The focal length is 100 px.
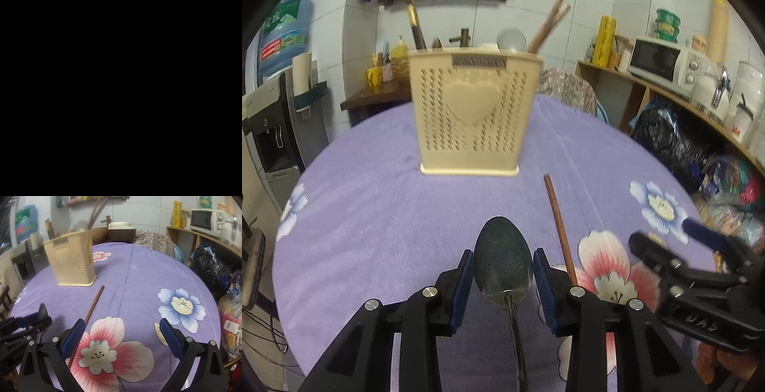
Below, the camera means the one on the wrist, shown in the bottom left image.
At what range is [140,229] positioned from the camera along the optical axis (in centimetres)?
99.5

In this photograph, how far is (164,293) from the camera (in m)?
0.239

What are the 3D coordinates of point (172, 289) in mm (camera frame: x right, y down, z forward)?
(145, -12, 247)

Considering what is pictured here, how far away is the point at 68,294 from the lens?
9.52 inches

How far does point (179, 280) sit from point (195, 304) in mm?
105

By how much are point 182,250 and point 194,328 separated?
1183 millimetres

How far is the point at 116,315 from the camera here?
0.194m

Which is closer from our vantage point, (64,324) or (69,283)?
(64,324)

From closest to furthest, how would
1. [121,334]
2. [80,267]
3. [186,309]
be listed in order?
[121,334] < [186,309] < [80,267]

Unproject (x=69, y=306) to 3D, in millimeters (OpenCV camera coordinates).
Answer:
(-124, 31, 211)

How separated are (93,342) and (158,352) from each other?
0.110 meters

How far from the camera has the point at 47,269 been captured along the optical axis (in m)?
0.387

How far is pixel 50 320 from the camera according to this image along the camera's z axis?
0.129 m

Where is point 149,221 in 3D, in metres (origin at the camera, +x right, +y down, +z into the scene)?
(0.352, -0.900, 0.907)

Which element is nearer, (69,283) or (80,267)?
(80,267)

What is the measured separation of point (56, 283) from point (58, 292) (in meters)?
0.055

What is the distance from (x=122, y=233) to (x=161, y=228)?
0.703m

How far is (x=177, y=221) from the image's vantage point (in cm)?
70.2

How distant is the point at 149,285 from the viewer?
0.263 metres

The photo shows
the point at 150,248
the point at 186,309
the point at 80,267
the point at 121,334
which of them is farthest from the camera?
the point at 150,248

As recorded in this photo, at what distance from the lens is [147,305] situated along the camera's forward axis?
209 mm

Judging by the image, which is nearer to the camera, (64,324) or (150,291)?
(64,324)

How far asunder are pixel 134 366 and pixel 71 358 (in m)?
0.105
